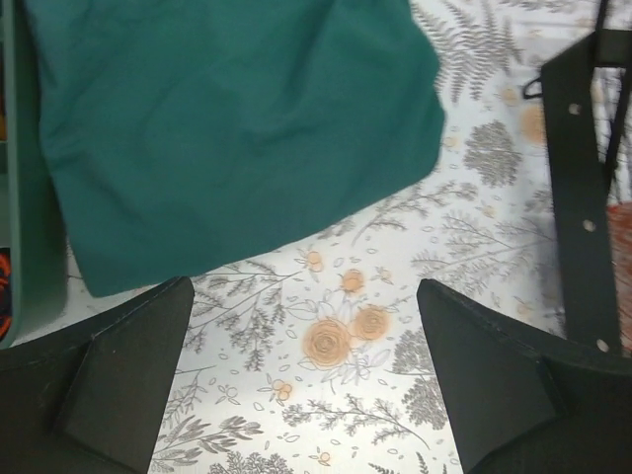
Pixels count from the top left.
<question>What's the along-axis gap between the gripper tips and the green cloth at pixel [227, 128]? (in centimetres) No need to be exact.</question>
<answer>About 15cm.</answer>
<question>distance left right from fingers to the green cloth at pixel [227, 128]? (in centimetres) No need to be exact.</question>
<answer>6cm left.</answer>
